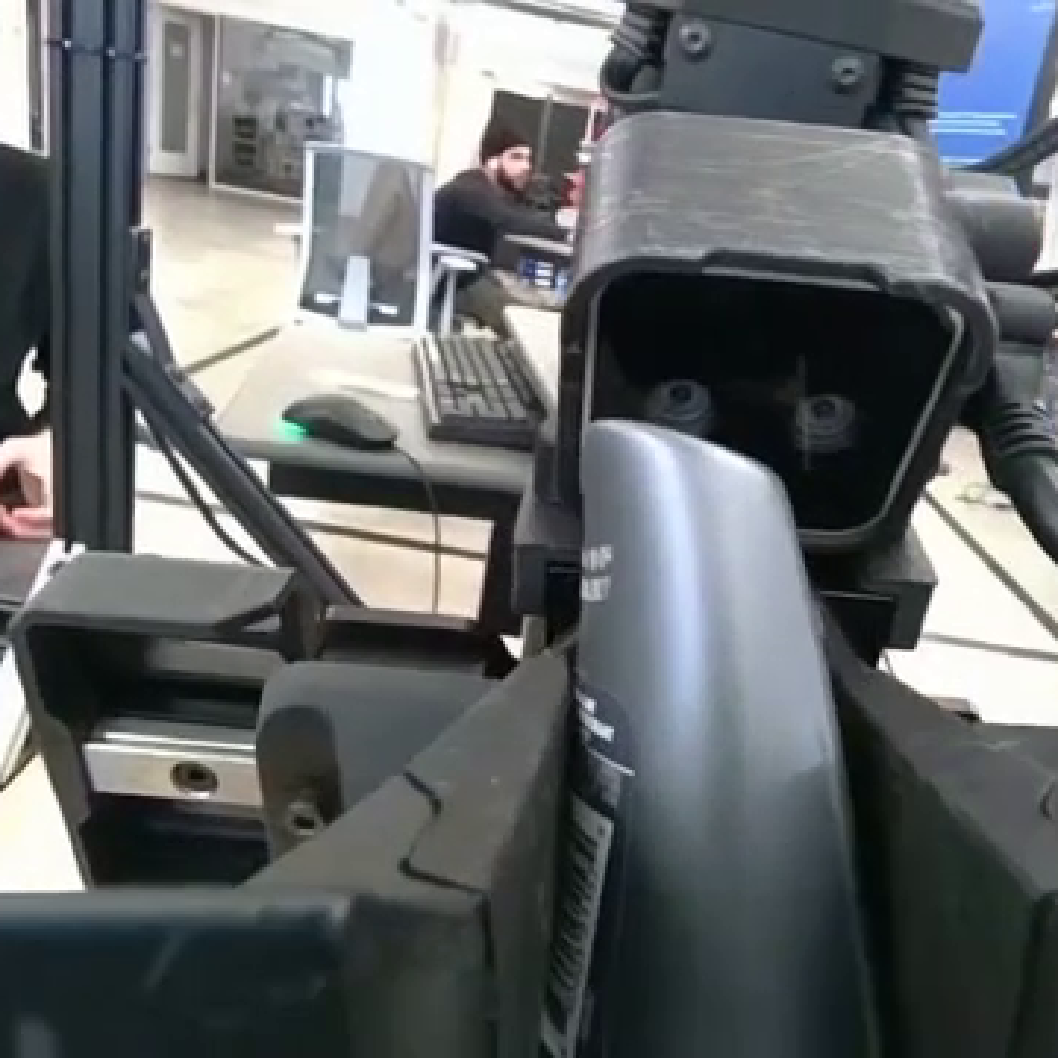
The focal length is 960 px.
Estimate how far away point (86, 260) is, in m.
0.51
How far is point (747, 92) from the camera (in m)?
0.16
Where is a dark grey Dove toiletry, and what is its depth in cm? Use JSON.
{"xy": [715, 768], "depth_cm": 7.7}
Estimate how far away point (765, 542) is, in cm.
8.7
